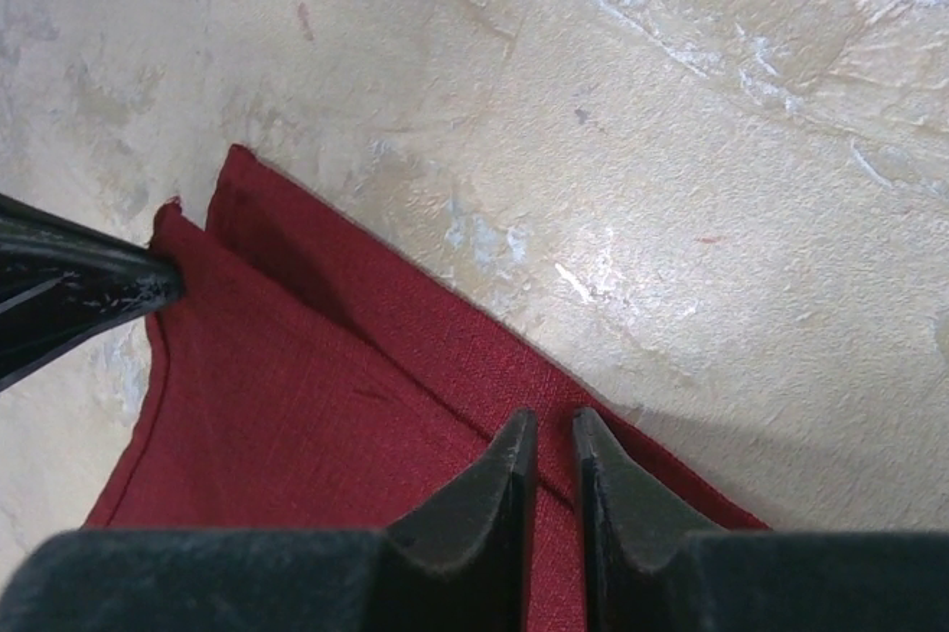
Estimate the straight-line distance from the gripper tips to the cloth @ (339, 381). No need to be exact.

The gap is 0.08 m.

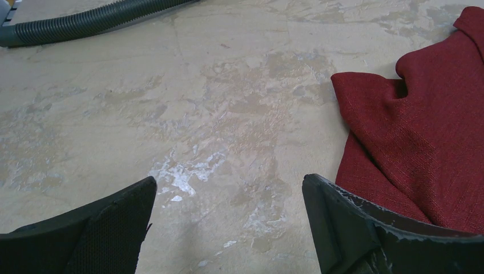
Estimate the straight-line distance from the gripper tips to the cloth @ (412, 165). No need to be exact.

The gap is 0.13 m.

